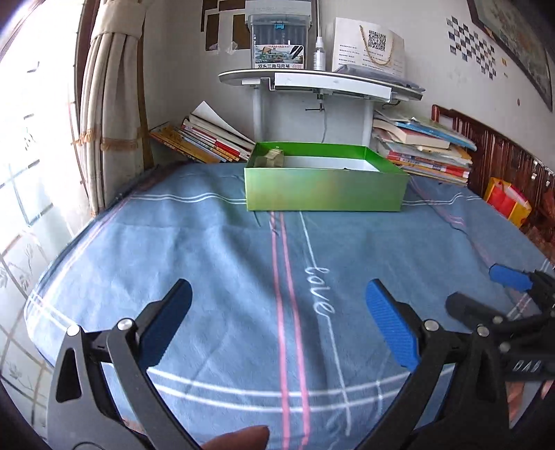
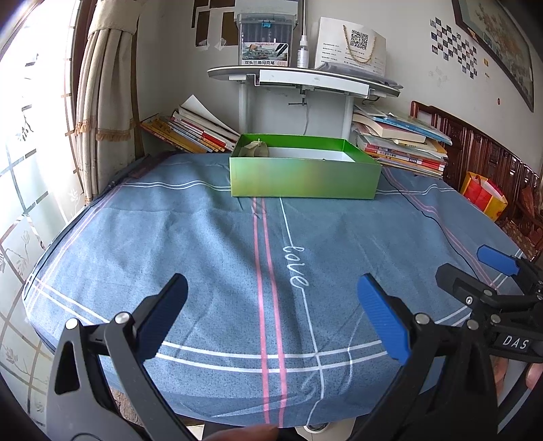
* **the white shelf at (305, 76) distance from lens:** 0.358 meters.
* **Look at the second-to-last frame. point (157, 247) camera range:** 0.260 meters.
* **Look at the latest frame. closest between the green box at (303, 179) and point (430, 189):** The green box at (303, 179).
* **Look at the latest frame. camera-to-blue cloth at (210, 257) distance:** 0.240 meters.
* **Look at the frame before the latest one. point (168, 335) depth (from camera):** 0.074 meters.
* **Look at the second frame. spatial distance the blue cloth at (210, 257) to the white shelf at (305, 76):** 0.385 meters.
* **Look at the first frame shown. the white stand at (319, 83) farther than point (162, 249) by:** 0.085 meters.
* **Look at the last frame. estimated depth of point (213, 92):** 0.596 meters.
